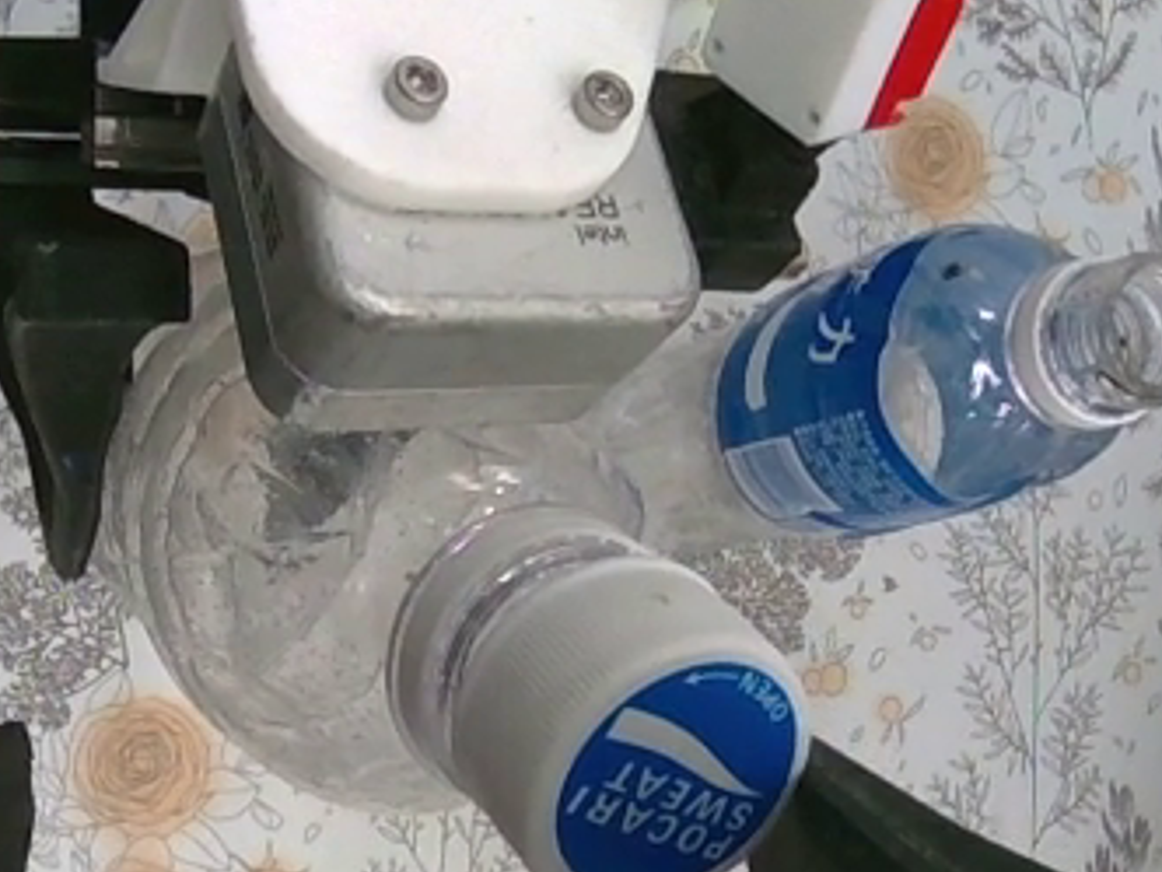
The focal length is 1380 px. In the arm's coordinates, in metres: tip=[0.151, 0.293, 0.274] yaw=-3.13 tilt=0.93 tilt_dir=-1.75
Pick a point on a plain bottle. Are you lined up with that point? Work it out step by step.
Plain bottle: at (239, 600)
Where the gripper would land, going straight down: (384, 755)
Gap right in the image ≈ -0.014 m
Gap up in the image ≈ 0.017 m
Image right, in the arm's axes = (cos(yaw), sin(yaw)) = (cos(-3.13), sin(-3.13)) = (-1.000, -0.012)
Image up, in the arm's axes = (-sin(yaw), cos(yaw)) = (0.012, -1.000)
Move = gap right * image right + gap up * image up = -0.014 * (-1.000, -0.012) + 0.017 * (0.012, -1.000) = (0.014, -0.017) m
Target = tip + move = (0.151, 0.293) + (0.014, -0.017) = (0.165, 0.276) m
Distance to move = sqrt(0.014^2 + (-0.017)^2) = 0.022 m
Lined up (within 0.02 m)? 0.022 >= 0.02, so no
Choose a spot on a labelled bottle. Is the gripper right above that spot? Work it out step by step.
Labelled bottle: at (887, 390)
Where the gripper would land, going straight down: (384, 755)
Gap right in the image ≈ 0.125 m
Gap up in the image ≈ 0.062 m
Image right, in the arm's axes = (cos(yaw), sin(yaw)) = (cos(-3.13), sin(-3.13)) = (-1.000, -0.012)
Image up, in the arm's axes = (-sin(yaw), cos(yaw)) = (0.012, -1.000)
Move = gap right * image right + gap up * image up = 0.125 * (-1.000, -0.012) + 0.062 * (0.012, -1.000) = (-0.124, -0.064) m
Target = tip + move = (0.151, 0.293) + (-0.124, -0.064) = (0.027, 0.229) m
Distance to move = sqrt((-0.124)^2 + (-0.064)^2) = 0.140 m
Lined up (within 0.02 m)? 0.140 >= 0.02, so no
